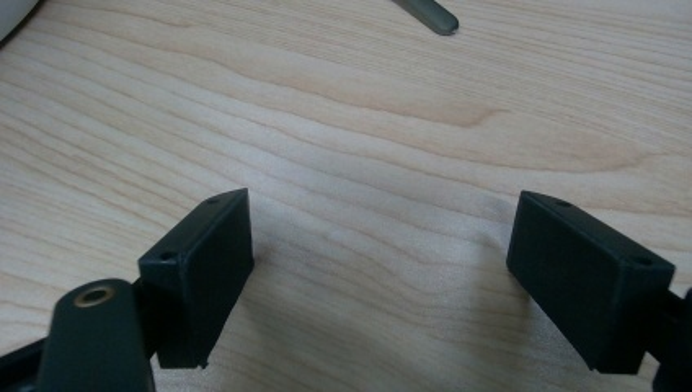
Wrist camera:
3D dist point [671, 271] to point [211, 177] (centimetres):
11.8
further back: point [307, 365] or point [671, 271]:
point [307, 365]
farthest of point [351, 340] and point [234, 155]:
point [234, 155]
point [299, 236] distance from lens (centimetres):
11.0
